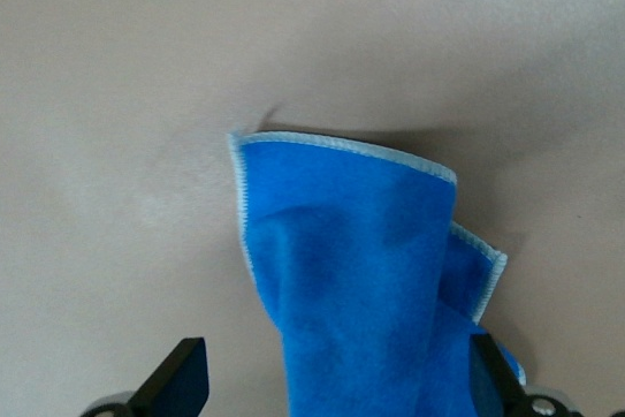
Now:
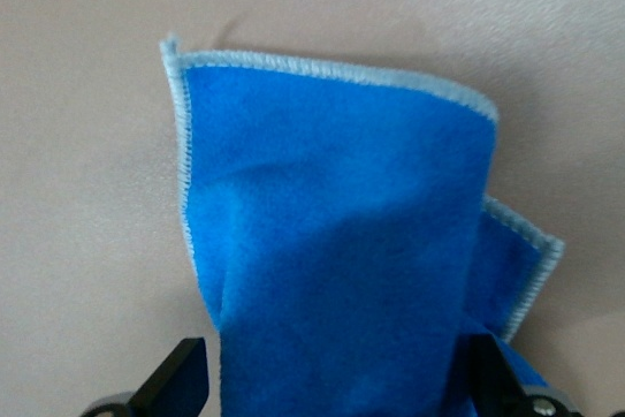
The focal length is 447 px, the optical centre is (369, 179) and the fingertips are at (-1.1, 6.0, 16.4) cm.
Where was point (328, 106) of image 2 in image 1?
[343, 168]
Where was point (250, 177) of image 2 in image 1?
[292, 217]
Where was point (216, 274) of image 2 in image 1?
[270, 282]
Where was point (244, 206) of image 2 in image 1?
[290, 239]
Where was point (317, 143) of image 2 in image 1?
[336, 192]
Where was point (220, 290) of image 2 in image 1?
[276, 295]
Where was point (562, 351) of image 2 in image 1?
[515, 322]
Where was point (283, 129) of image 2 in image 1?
[312, 182]
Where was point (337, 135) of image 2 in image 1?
[350, 188]
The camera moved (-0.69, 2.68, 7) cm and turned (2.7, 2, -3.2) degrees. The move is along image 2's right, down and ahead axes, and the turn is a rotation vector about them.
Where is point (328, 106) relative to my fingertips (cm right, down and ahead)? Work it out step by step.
Match in image 1: (343, 168)
Lens distortion: small
Without the rotation = (343, 168) rotated by (-2.7, -2, 3.2) degrees = (327, 187)
Disparity in y = 187 − 106 = 81 px
Pixels from centre = 187 − 179 = 8 px
Depth = (focal length × move down − pixels from centre × move ahead) / disparity = (447 × 2.68 − 8 × 7) / 81 = (1197.96 − 56) / 81 = 1141.96 / 81 = 14.1 cm
Right of the camera = (x − centre x) × depth / focal length = (328 − 369) × 14.1 / 447 = -1.3 cm
Down from the camera = (y − centre y) × depth / focal length = (106 − 179) × 14.1 / 447 = -2.3 cm
From the fingertips = (right, down, depth) − fingertips = (-1.3, -2.3, 14.1) − (-1.1, 6.0, 16.4) = (-0.2, -8.3, -2.3) cm
If I closed now, would that point be between the fingertips? no
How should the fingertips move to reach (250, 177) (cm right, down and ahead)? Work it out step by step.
Match in image 1: (292, 217)
Lens distortion: small
Without the rotation = (292, 217) rotated by (-2.7, -2, 3.2) degrees = (273, 234)
Disparity in y = 234 − 177 = 57 px
Pixels from centre = 234 − 179 = 55 px
Depth = (focal length × move down − pixels from centre × move ahead) / disparity = (447 × 2.68 − 55 × 7) / 57 = (1197.96 − 385) / 57 = 812.96 / 57 = 14.3 cm
Right of the camera = (x − centre x) × depth / focal length = (250 − 369) × 14.3 / 447 = -3.8 cm
Down from the camera = (y − centre y) × depth / focal length = (177 − 179) × 14.3 / 447 = -0.1 cm
From the fingertips = (right, down, depth) − fingertips = (-3.8, -0.1, 14.3) − (-1.1, 6.0, 16.4) = (-2.7, -6.1, -2.1) cm
If I closed now, would that point be between the fingertips? no
